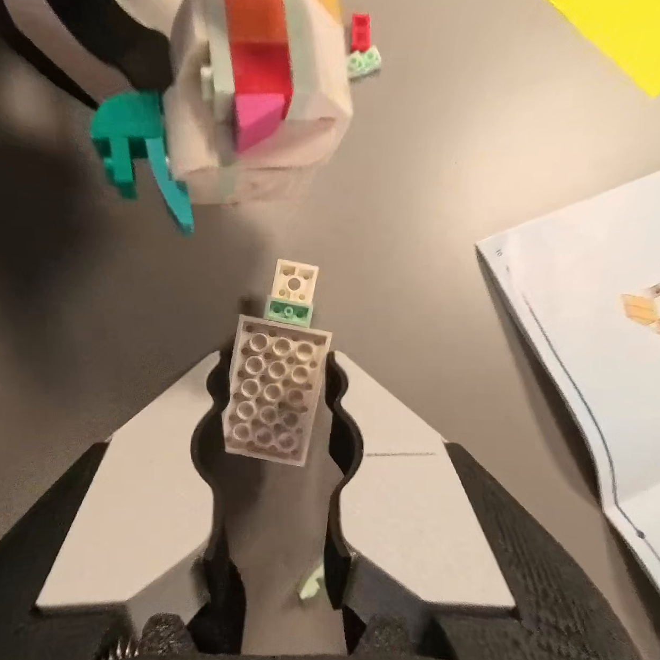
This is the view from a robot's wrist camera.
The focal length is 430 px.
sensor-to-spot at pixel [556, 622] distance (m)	0.06
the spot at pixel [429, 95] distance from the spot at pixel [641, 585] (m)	0.23
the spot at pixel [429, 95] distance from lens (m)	0.22
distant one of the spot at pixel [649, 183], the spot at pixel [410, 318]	spot at pixel [649, 183]
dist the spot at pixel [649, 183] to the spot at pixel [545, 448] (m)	0.14
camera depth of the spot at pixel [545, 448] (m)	0.19
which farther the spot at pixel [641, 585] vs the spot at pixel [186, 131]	spot at pixel [641, 585]
